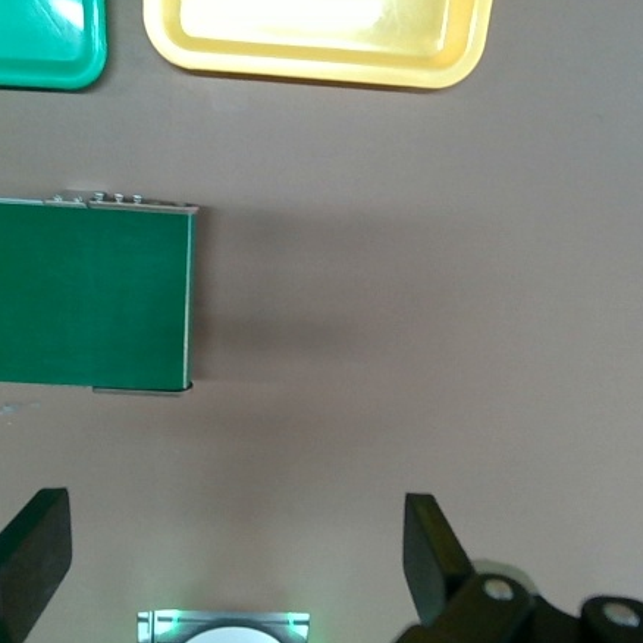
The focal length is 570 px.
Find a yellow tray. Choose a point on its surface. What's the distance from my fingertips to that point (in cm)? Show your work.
Where the fingertips would meet: pixel (242, 507), depth ≈ 16.4 cm
Yellow tray: pixel (391, 15), depth ≈ 45.8 cm
Ahead = object depth − fingertip depth = 45.8 − 16.4 = 29.4 cm
Right of the fingertips ≈ 10.1 cm
Down from the fingertips ≈ -29.1 cm
Total distance = √(ahead² + right² + down²) = √(29.4² + 10.1² + (-29.1)²) = 42.6 cm
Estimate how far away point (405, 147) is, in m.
0.494
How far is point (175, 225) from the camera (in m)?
0.437
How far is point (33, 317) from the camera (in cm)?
45.2
